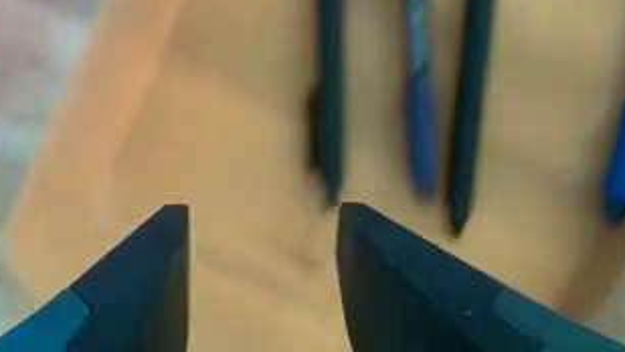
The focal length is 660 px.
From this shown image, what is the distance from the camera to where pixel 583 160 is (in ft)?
0.816

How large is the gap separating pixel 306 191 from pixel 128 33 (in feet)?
0.292

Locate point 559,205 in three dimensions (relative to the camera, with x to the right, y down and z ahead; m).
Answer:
(0.086, 0.010, 0.252)

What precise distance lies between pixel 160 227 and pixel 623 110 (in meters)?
0.199

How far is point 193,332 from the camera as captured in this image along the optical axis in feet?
0.853

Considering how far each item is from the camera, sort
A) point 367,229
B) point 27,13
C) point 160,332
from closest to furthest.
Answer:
point 160,332
point 367,229
point 27,13

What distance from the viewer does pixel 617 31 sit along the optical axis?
0.238 m

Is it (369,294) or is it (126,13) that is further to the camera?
(126,13)

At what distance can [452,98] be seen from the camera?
24.4 cm

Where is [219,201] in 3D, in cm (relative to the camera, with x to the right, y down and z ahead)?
(-3.6, 0.9, 25.0)

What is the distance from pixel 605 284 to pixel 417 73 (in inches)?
3.90

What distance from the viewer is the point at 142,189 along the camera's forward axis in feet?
0.813

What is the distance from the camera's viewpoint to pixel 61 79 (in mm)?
238

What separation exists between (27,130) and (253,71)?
91 millimetres

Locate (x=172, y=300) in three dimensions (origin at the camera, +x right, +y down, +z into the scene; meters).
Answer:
(-0.018, 0.016, 0.083)

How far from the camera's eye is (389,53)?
239mm

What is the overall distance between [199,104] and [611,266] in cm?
15.7

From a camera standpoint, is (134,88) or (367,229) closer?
(367,229)

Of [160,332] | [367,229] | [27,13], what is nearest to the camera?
[160,332]

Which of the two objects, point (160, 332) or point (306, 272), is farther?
point (306, 272)

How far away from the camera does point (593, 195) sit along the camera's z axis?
9.89 inches

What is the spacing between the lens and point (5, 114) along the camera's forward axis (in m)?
0.239
